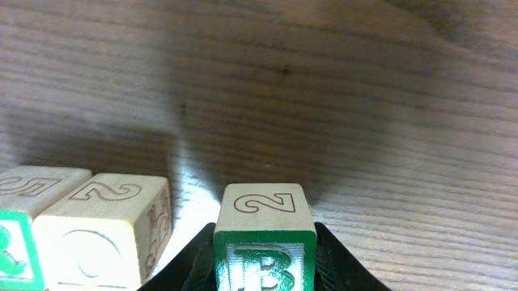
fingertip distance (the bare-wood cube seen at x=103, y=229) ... 2.0 inches
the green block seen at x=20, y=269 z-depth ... 3.2 inches
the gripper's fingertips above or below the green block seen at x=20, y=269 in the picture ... above
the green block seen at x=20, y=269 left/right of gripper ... left
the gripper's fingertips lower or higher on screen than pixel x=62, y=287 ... higher
